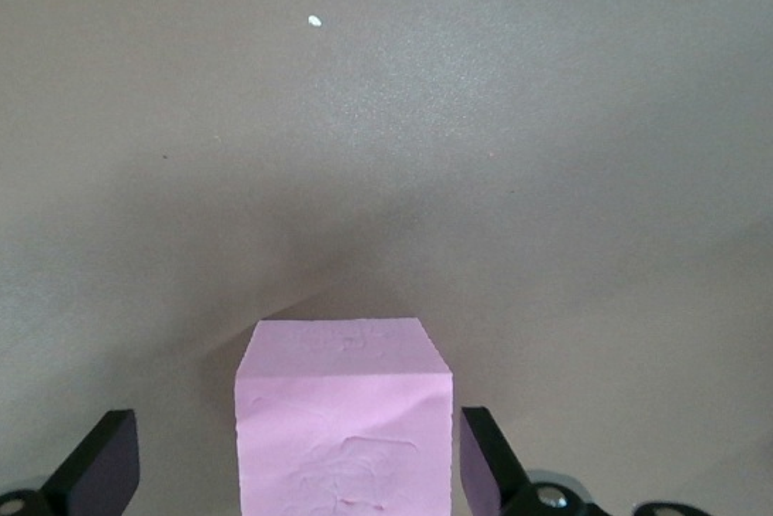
How far laterally do the gripper fingers have to travel to be aligned with the pink block at (344, 435) in cm?
1.4 centimetres right.
